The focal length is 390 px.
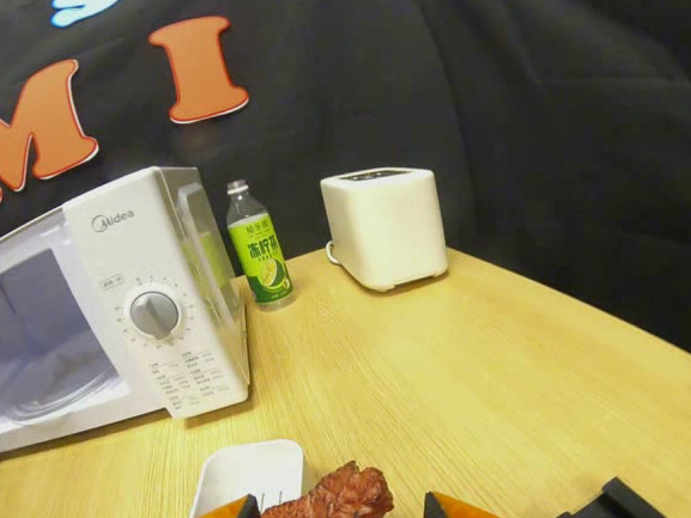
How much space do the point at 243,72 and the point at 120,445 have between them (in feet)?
2.500

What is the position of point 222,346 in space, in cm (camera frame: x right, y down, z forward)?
(-10.4, 8.1, 30.2)

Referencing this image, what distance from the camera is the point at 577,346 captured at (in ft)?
1.032

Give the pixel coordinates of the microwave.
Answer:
(95, 300)

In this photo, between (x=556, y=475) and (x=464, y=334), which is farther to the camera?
(x=464, y=334)

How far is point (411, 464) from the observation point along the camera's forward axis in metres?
0.226

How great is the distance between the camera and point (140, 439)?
303mm

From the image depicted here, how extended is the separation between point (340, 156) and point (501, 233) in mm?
434

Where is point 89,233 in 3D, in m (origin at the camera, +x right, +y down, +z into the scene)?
(-0.193, -0.032, 0.245)

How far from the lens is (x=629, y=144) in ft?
1.749

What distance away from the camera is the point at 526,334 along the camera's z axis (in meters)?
0.357

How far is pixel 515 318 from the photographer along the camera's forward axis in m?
0.394

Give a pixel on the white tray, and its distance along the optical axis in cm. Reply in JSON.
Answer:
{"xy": [250, 481], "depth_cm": 21.2}

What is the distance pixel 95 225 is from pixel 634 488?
1.420 feet

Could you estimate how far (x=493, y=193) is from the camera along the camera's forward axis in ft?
2.848

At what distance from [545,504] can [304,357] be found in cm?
30.0

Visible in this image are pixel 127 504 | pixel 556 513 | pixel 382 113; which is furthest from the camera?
pixel 382 113

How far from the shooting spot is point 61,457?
0.925ft

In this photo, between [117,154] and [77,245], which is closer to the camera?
[77,245]
